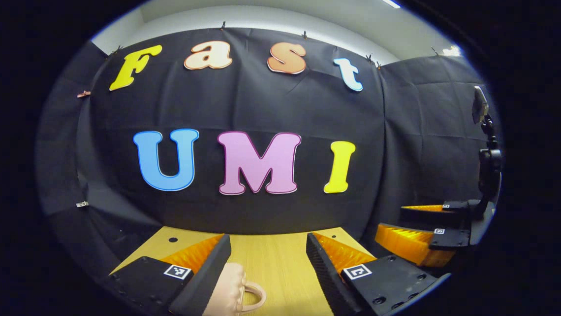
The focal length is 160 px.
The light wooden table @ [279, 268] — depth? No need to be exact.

The depth is 53cm.

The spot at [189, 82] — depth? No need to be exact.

The depth is 60cm.

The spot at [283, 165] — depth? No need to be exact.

The depth is 69cm.

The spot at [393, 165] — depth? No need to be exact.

The depth is 77cm.

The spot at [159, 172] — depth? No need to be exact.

The depth is 57cm.

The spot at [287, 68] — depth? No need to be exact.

The depth is 69cm.

